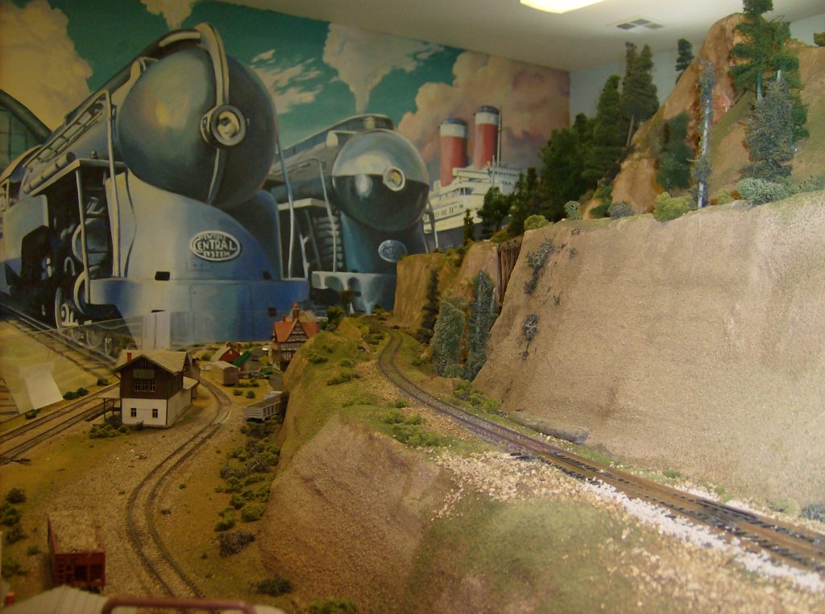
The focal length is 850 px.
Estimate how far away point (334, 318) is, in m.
1.483
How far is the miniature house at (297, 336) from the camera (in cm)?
164.5
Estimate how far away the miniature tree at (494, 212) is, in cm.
120.0
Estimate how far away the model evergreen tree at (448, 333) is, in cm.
81.0
